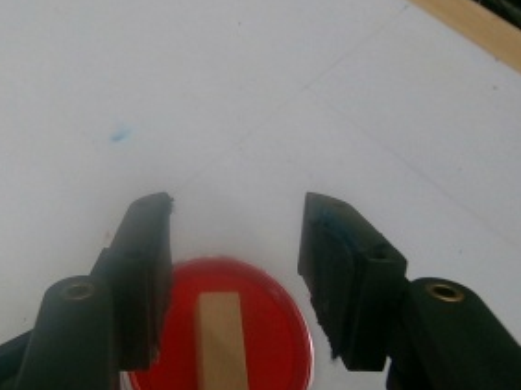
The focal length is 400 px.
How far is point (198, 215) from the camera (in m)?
0.203
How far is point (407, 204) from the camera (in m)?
0.228
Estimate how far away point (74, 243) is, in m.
0.186
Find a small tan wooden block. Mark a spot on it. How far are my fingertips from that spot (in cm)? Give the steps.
Where the fingertips would meet: at (235, 245), depth ≈ 11.2 cm
Small tan wooden block: at (222, 376), depth ≈ 13.3 cm
Forward = object depth - fingertip depth = 13.3 - 11.2 = 2.1 cm
Right of the fingertips ≈ -0.3 cm
Down from the fingertips ≈ 4.5 cm
Distance = √(forward² + right² + down²) = √(2.1² + (-0.3)² + 4.5²) = 5.0 cm
